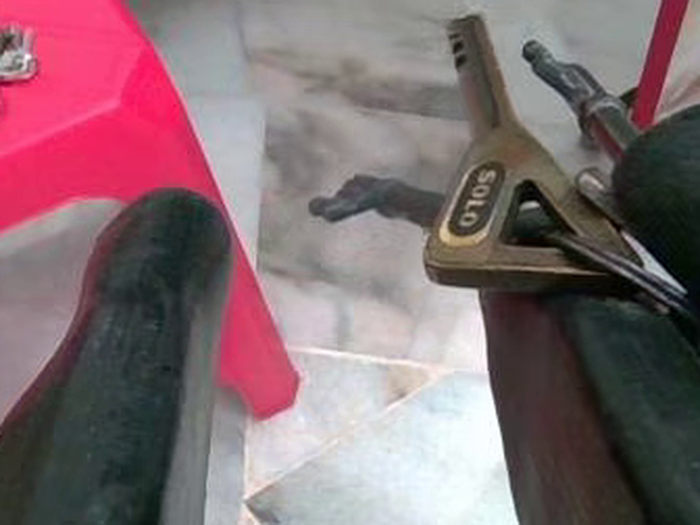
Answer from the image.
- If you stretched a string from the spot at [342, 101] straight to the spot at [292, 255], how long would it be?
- I get 25.0 cm.
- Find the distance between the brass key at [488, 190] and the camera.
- Close to 10.0 cm.
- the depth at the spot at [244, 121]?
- Depth: 109.5 cm.
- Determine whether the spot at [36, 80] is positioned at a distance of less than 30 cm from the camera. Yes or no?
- no
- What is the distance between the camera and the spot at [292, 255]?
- Estimated at 98.0 cm.
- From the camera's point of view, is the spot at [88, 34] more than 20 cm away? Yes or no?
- yes
